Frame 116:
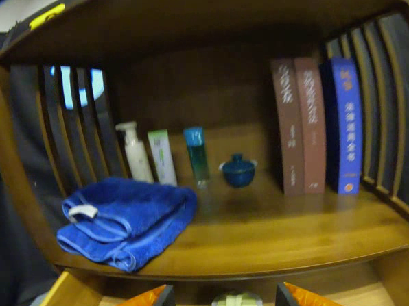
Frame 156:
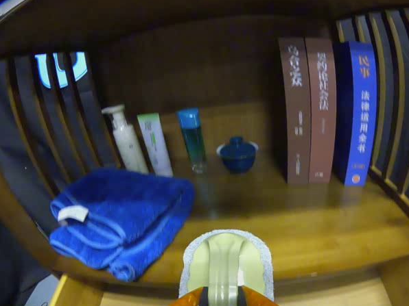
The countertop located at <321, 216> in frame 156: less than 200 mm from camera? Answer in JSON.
{"estimate": false}
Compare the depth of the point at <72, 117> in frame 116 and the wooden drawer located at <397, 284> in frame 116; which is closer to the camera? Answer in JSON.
{"estimate": "wooden drawer located at <397, 284> in frame 116"}
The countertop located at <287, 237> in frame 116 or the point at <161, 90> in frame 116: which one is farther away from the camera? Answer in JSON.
{"estimate": "point at <161, 90> in frame 116"}
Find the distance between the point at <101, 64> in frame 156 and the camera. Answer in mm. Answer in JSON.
{"estimate_mm": 455}
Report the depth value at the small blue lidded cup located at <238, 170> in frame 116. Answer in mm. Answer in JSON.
{"estimate_mm": 410}
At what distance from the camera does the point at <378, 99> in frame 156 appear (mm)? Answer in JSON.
{"estimate_mm": 279}
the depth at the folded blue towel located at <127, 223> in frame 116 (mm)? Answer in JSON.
{"estimate_mm": 249}
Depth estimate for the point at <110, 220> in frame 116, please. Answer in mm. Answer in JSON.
{"estimate_mm": 274}
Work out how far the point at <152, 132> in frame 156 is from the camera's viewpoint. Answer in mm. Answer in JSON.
{"estimate_mm": 405}
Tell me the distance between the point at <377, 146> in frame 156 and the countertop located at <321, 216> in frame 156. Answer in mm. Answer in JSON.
{"estimate_mm": 193}
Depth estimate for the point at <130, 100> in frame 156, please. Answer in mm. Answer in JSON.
{"estimate_mm": 491}
